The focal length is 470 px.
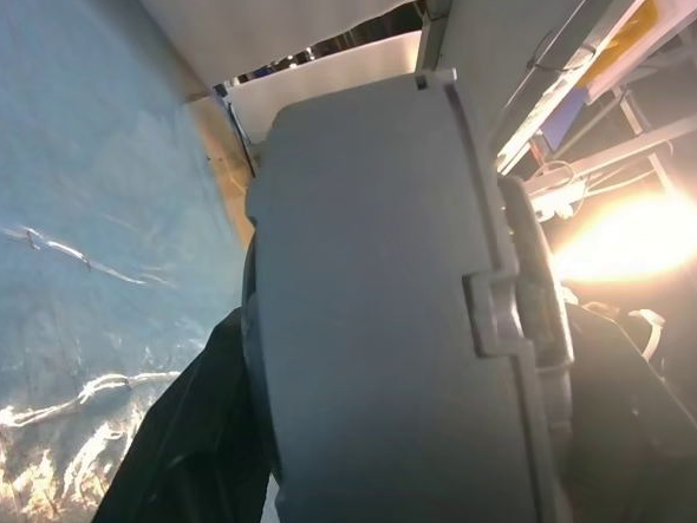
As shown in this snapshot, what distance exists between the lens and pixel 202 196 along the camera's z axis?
48.8 centimetres

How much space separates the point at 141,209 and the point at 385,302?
28.7 centimetres

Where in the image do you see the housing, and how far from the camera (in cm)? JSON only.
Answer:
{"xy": [370, 334], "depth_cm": 6.2}

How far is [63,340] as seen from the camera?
17.6 centimetres

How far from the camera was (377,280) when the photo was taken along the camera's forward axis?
64mm

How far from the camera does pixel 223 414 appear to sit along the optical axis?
0.07 metres

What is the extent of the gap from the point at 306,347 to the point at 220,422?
1.6cm

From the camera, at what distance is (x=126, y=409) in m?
0.20

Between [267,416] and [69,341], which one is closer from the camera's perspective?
[267,416]

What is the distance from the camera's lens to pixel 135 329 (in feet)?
0.77

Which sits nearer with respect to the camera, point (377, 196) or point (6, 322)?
point (377, 196)

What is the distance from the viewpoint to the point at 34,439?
0.14 meters

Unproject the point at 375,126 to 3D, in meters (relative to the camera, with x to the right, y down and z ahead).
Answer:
(0.004, -0.021, 0.072)

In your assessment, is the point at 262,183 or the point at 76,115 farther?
the point at 76,115

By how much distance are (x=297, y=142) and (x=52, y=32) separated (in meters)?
0.30

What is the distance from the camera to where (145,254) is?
28.7 centimetres

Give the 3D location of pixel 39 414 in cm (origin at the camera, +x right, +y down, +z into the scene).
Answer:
(-10.1, 5.0, 14.9)
